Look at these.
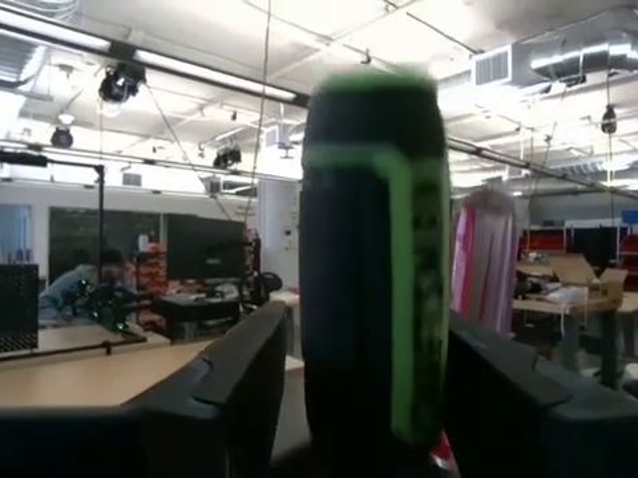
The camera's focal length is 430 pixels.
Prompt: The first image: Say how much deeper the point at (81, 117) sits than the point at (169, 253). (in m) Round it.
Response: 1.9m.

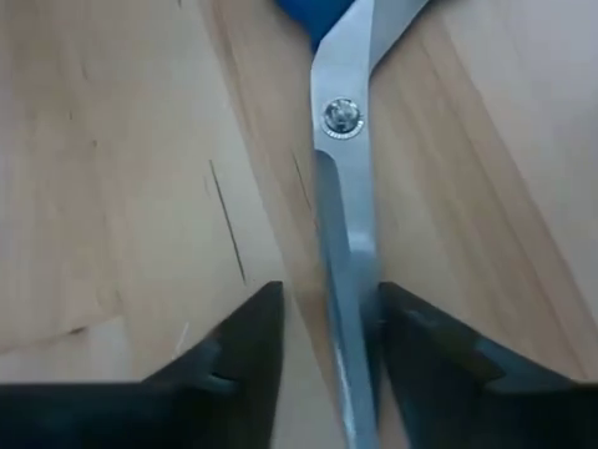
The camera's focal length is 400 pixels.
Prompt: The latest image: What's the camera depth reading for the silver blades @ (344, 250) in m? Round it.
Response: 0.1m.

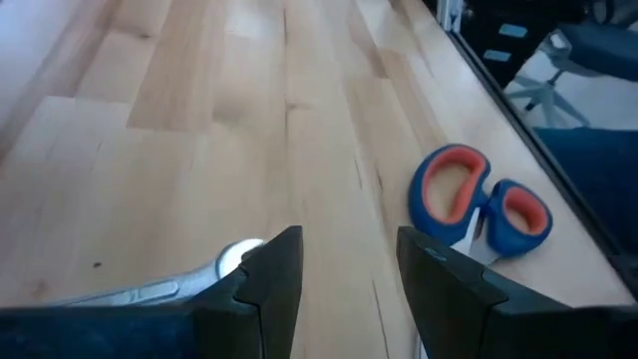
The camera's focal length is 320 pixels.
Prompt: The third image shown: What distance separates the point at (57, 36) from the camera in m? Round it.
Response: 0.2m.

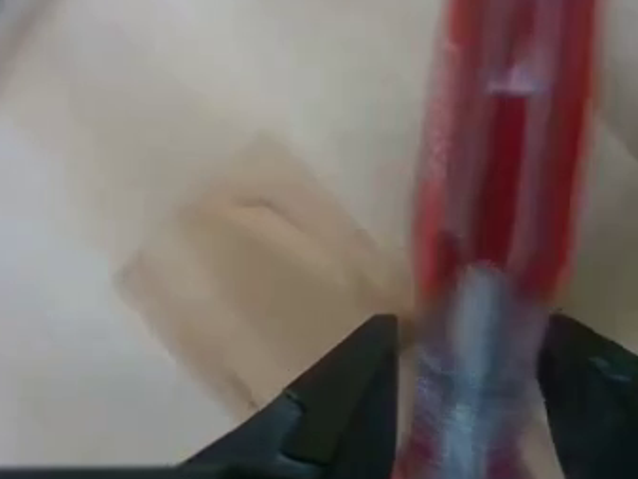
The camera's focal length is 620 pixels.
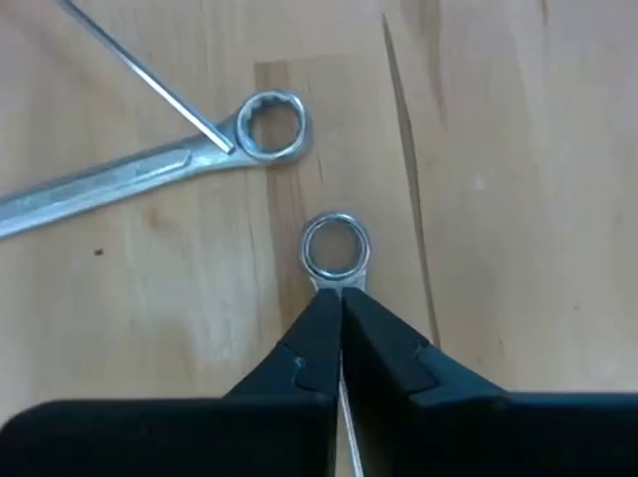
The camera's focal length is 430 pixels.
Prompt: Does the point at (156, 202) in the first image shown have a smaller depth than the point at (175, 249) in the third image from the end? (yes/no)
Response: No.

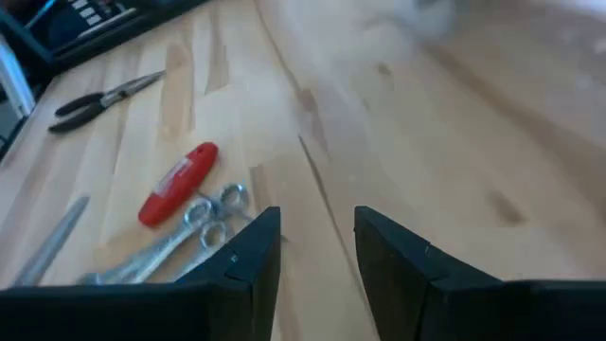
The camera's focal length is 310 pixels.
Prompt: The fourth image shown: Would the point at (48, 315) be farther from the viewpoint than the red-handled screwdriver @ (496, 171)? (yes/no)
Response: Yes.

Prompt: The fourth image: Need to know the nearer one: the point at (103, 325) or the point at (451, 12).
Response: The point at (451, 12).

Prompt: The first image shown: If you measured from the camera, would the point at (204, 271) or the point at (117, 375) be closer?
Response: The point at (117, 375).

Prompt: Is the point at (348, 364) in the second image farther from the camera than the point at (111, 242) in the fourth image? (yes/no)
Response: No.

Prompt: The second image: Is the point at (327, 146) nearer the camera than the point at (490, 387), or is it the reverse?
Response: The point at (490, 387).

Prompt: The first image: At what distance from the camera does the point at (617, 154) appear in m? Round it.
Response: 5.0m.

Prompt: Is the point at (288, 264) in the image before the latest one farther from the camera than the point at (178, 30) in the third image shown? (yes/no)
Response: No.

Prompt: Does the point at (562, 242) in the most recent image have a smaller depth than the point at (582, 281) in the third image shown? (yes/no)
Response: Yes.

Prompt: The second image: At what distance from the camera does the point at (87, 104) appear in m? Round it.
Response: 0.1m.

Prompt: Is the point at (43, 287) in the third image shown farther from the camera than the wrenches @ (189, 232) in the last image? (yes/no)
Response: No.

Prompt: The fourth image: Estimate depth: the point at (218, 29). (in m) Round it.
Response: 0.1m.

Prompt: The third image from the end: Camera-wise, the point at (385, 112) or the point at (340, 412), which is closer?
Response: The point at (340, 412).

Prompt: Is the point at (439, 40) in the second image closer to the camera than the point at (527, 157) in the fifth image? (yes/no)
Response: Yes.

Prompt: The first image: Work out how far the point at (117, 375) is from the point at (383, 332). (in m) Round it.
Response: 2.0m.

